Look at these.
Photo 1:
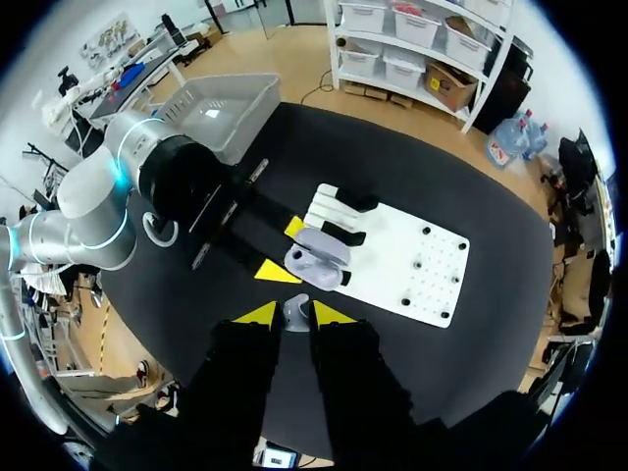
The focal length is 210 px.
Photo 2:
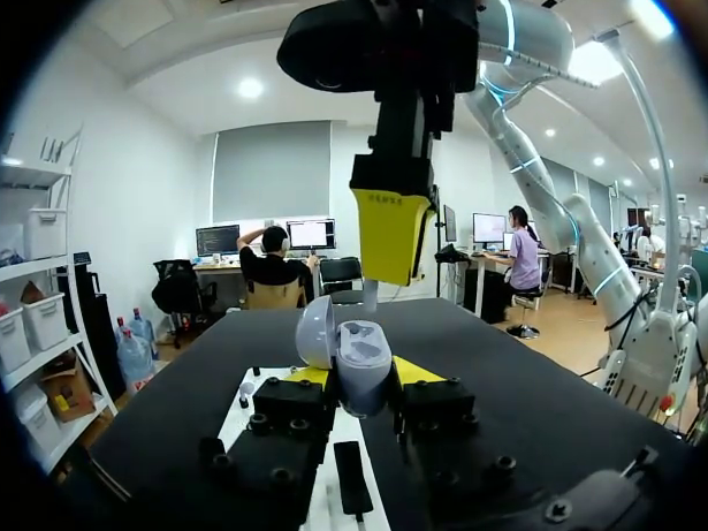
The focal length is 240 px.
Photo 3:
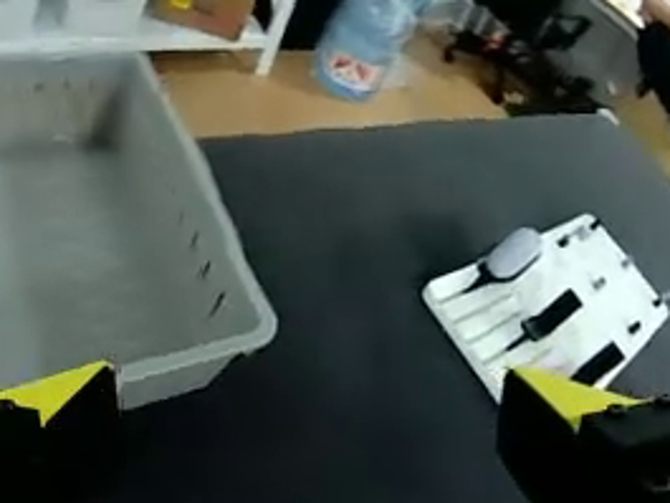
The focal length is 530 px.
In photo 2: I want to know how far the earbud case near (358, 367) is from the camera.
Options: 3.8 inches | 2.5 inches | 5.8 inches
3.8 inches
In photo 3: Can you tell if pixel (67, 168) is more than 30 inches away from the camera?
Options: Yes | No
No
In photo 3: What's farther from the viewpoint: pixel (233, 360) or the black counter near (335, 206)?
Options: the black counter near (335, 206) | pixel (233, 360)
the black counter near (335, 206)
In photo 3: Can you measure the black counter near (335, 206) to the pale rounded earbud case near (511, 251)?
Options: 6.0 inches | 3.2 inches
6.0 inches
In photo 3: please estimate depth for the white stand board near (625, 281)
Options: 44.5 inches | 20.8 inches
20.8 inches
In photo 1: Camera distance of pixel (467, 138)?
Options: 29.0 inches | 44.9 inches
44.9 inches
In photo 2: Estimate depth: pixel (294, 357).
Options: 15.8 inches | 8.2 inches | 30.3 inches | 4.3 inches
15.8 inches
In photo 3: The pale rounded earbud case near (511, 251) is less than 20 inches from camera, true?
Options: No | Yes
Yes
